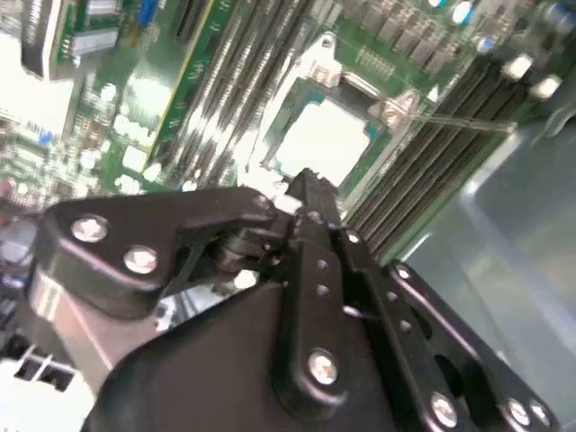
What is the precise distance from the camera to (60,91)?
0.192m

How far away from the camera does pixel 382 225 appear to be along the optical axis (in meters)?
0.240

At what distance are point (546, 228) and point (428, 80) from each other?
0.095m

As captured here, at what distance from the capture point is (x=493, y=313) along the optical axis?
16.6 centimetres

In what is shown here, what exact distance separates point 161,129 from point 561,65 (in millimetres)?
212

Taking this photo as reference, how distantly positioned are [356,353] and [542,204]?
0.483ft

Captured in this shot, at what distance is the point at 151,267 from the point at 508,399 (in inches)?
3.35

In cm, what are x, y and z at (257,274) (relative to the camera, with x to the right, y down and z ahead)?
(-0.9, 1.9, 11.5)

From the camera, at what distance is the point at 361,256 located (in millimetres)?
114

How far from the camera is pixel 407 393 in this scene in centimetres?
6.7

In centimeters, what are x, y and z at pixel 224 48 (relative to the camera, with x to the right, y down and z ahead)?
(-3.2, -8.7, 18.5)

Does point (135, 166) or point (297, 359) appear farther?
point (135, 166)

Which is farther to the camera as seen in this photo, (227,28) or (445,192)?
(445,192)

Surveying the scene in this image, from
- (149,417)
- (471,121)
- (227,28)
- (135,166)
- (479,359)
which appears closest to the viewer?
(149,417)

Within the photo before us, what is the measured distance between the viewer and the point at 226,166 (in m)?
0.221

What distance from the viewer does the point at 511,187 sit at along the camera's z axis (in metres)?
0.194

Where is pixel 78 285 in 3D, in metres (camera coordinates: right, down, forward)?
(-0.038, 0.013, 0.064)

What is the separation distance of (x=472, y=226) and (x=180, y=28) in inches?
7.49

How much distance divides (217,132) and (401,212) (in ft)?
0.420

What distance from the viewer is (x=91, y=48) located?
145 mm

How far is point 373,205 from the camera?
0.762 feet

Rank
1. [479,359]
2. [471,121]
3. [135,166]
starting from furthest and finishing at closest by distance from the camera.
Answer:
[135,166] → [471,121] → [479,359]
